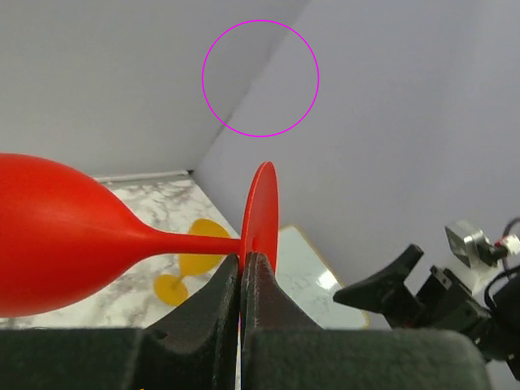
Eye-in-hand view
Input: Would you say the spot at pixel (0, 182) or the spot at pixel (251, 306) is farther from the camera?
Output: the spot at pixel (0, 182)
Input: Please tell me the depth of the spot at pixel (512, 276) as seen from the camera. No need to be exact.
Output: around 443 mm
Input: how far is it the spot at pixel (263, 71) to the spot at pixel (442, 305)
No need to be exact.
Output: around 755 mm
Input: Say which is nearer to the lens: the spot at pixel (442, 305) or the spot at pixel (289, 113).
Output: the spot at pixel (442, 305)
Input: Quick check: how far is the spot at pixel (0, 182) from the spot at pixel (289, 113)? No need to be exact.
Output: around 862 mm
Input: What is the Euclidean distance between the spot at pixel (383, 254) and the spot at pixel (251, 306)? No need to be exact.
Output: around 855 mm
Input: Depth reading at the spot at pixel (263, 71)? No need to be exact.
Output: around 999 mm
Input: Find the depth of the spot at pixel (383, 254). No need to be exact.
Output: around 887 mm
